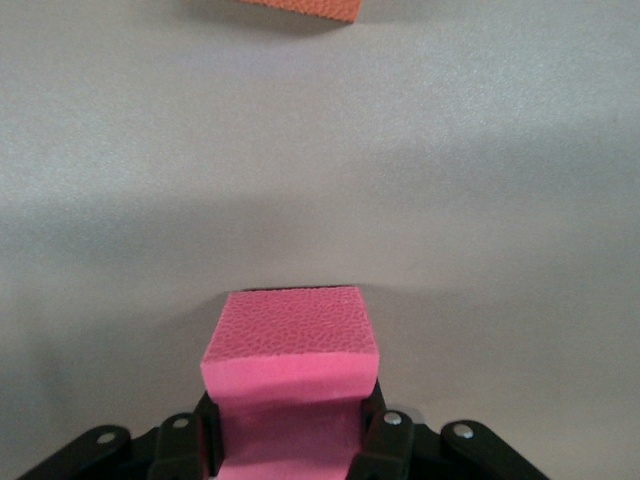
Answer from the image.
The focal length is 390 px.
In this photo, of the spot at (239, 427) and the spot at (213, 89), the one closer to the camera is the spot at (239, 427).
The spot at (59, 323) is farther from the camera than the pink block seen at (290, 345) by 6 cm.
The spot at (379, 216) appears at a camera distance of 18 cm.
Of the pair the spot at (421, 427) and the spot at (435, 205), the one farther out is the spot at (435, 205).
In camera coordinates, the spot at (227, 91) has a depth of 17 cm.
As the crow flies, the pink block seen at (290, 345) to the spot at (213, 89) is 12 cm.
